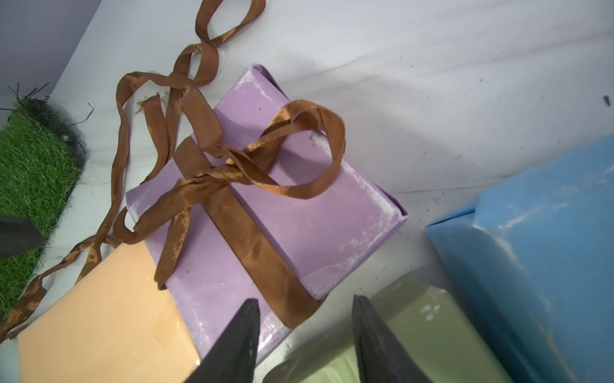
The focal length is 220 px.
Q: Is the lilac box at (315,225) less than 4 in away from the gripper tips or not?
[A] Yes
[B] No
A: [A] Yes
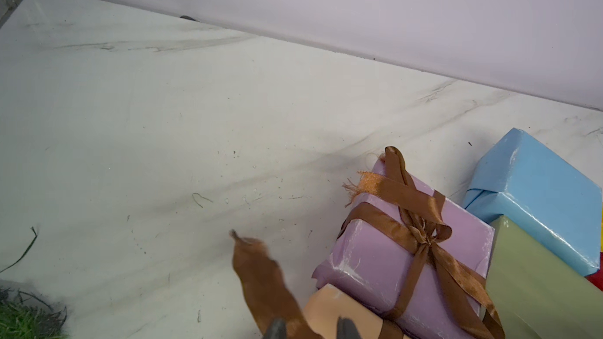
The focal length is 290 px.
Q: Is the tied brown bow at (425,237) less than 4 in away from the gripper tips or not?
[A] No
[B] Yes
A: [A] No
